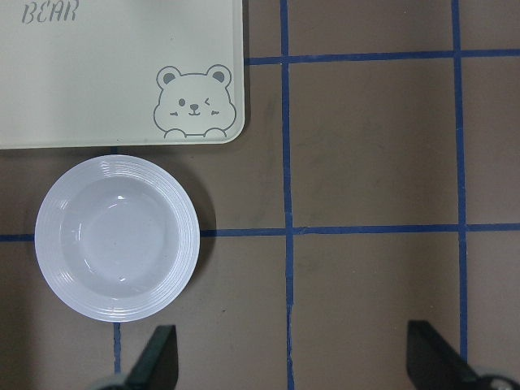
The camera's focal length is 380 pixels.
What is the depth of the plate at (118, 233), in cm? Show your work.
Actual size ≈ 22.1 cm
Opposite edges: (117, 155), (117, 321)
Size in pixels = 321 − 155 = 166 px
Distance from the camera = focal length × actual size / size in pixels = 380 × 22.1 / 166 = 50.6 cm
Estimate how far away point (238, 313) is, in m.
0.53
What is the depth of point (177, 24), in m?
0.52
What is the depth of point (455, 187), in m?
0.52
